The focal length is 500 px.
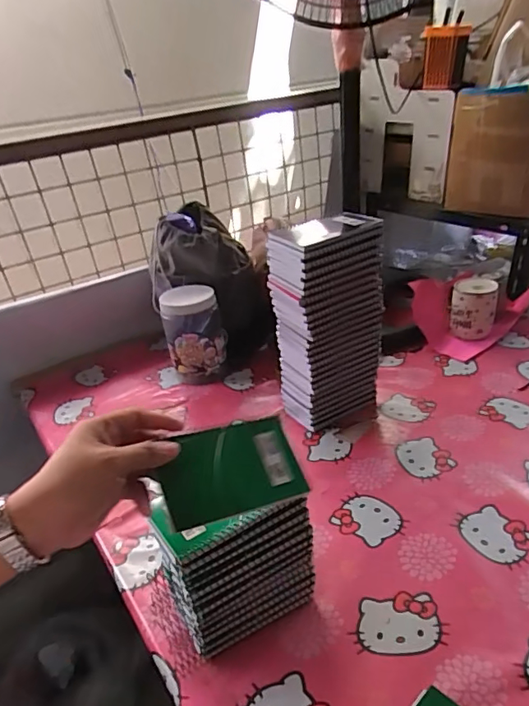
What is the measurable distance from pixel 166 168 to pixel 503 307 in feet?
2.419

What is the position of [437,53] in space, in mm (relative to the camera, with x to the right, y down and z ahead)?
(368, -617, 1153)

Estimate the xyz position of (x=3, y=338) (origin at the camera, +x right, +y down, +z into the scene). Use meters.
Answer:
(-0.483, -0.020, 0.979)

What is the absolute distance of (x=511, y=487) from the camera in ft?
2.030

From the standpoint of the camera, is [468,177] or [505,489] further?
[468,177]

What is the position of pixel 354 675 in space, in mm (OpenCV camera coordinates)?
(85, 304, 434)

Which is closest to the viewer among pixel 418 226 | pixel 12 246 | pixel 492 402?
pixel 492 402

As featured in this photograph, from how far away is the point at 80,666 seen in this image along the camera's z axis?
104.9cm

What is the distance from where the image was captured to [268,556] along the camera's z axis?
0.454m

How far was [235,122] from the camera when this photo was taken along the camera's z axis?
1.143 m

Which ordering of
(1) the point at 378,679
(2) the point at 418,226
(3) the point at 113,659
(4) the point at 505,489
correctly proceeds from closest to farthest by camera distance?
(1) the point at 378,679, (4) the point at 505,489, (3) the point at 113,659, (2) the point at 418,226

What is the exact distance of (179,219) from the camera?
999 mm

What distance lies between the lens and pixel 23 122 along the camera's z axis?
6.701ft

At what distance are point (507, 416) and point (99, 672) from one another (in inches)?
39.62

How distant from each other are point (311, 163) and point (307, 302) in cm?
76.6

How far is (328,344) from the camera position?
724 mm

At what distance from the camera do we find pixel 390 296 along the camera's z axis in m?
1.156

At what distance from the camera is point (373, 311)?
74.5 cm

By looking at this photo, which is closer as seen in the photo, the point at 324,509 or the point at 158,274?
the point at 324,509

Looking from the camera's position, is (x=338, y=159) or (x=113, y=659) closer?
(x=113, y=659)

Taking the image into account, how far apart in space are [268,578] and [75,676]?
864 millimetres

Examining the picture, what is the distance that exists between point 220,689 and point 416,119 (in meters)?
1.167

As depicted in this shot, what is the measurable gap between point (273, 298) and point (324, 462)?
24.3 cm
